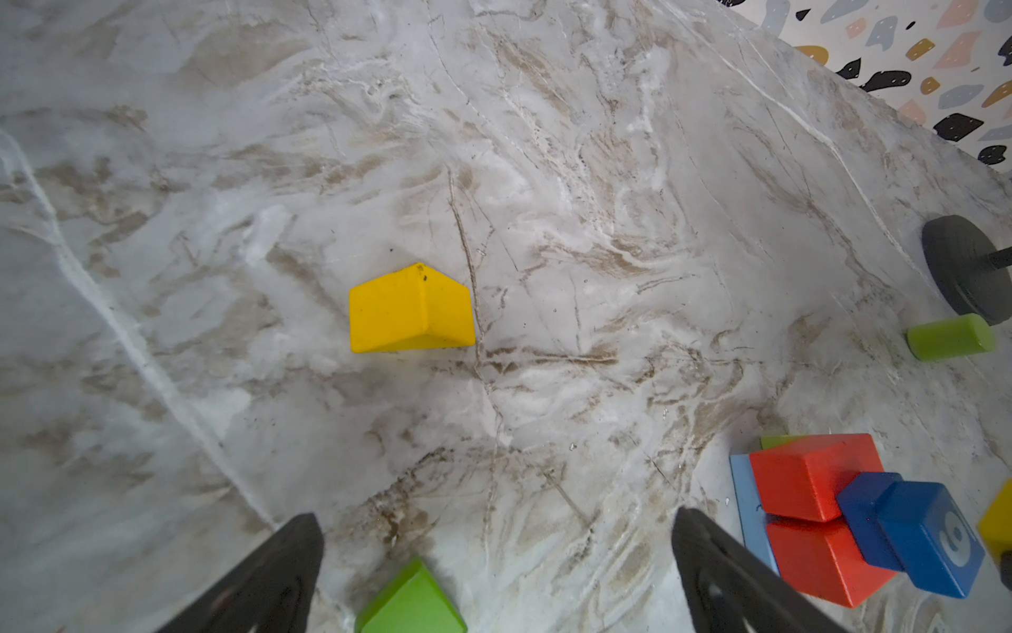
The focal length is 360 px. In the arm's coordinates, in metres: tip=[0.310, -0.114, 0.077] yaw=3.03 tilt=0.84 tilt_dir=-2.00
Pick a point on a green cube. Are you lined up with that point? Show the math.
Green cube: pixel (412, 607)
Where the gripper would land, going straight down: (444, 508)
Offset right in the picture ~ -0.014 m
Offset up in the picture ~ -0.030 m
Picture right, in the arm's axes = (cos(yaw), sin(yaw)) = (cos(3.03), sin(3.03)) = (-0.994, 0.111)
Picture up, in the arm's axes = (-sin(yaw), cos(yaw)) = (-0.111, -0.994)
Move = offset right * picture right + offset up * picture up = -0.014 * (-0.994, 0.111) + (-0.030) * (-0.111, -0.994) = (0.017, 0.028) m
Goal = tip + move = (0.310, -0.114) + (0.017, 0.028) = (0.327, -0.086) m
Length of the move = sqrt(0.017**2 + 0.028**2) = 0.033 m
Lined up (within 0.02 m)? 0.033 >= 0.02, so no
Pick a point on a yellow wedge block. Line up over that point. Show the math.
Yellow wedge block: pixel (412, 310)
Where the gripper would land, going straight down: (444, 508)
Offset right in the picture ~ -0.022 m
Offset up in the picture ~ 0.073 m
Picture right, in the arm's axes = (cos(yaw), sin(yaw)) = (cos(3.03), sin(3.03)) = (-0.994, 0.111)
Picture up, in the arm's axes = (-sin(yaw), cos(yaw)) = (-0.111, -0.994)
Move = offset right * picture right + offset up * picture up = -0.022 * (-0.994, 0.111) + 0.073 * (-0.111, -0.994) = (0.014, -0.075) m
Goal = tip + move = (0.310, -0.114) + (0.014, -0.075) = (0.324, -0.189) m
Length of the move = sqrt(0.014**2 + (-0.075)**2) = 0.076 m
Already lined up (within 0.02 m)? 0.076 >= 0.02, so no
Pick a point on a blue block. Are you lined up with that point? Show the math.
Blue block: pixel (859, 497)
Where the gripper would land, going straight down: (444, 508)
Offset right in the picture ~ 0.186 m
Offset up in the picture ~ 0.002 m
Picture right, in the arm's axes = (cos(yaw), sin(yaw)) = (cos(3.03), sin(3.03)) = (-0.994, 0.111)
Picture up, in the arm's axes = (-sin(yaw), cos(yaw)) = (-0.111, -0.994)
Move = offset right * picture right + offset up * picture up = 0.186 * (-0.994, 0.111) + 0.002 * (-0.111, -0.994) = (-0.185, 0.019) m
Goal = tip + move = (0.310, -0.114) + (-0.185, 0.019) = (0.125, -0.095) m
Length of the move = sqrt((-0.185)**2 + 0.019**2) = 0.186 m
Lined up (within 0.02 m)? 0.186 >= 0.02, so no
